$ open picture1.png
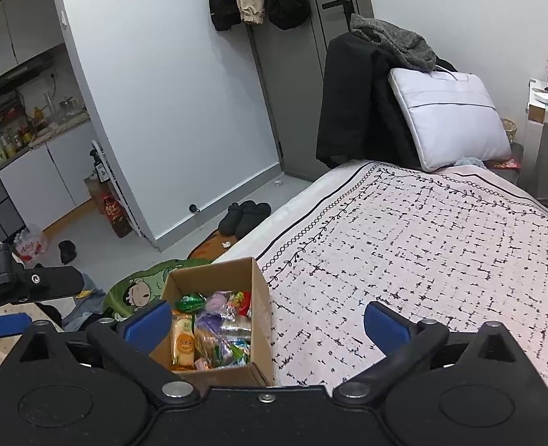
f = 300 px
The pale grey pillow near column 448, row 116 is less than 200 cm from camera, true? Yes.
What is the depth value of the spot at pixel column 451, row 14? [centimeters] 70.6 cm.
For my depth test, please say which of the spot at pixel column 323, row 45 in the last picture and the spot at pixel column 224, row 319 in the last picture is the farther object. The spot at pixel column 323, row 45 in the last picture.
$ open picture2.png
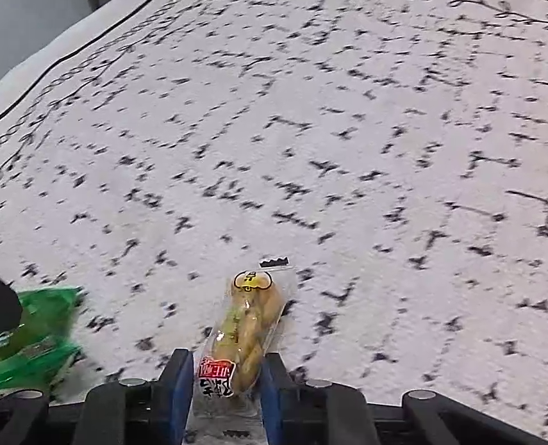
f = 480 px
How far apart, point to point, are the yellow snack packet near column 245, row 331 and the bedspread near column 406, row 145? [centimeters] 13.1 cm.
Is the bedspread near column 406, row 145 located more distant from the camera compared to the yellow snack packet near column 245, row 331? Yes.
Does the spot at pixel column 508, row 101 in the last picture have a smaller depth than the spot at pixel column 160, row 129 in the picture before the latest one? Yes.
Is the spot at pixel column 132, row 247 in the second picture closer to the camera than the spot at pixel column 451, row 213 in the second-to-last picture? Yes.
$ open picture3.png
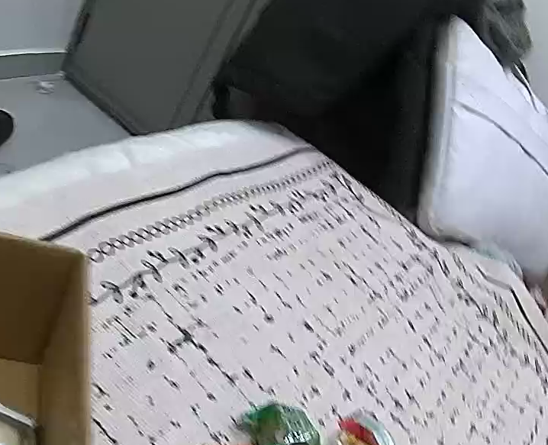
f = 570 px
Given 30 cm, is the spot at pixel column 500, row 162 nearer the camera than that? No.
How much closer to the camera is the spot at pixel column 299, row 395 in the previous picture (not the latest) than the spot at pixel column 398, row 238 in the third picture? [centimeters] 52.4 cm.
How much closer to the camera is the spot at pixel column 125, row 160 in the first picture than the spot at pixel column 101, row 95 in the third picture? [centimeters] 28.7 cm.
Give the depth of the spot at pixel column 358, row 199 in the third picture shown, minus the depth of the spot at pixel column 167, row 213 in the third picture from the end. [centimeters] -82.0 cm.
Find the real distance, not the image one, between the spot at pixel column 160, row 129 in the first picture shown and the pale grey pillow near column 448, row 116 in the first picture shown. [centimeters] 120.0 cm.
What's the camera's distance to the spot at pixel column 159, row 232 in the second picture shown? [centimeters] 21.8 cm.
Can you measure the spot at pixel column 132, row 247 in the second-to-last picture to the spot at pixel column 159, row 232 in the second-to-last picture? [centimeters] 1.5 cm.
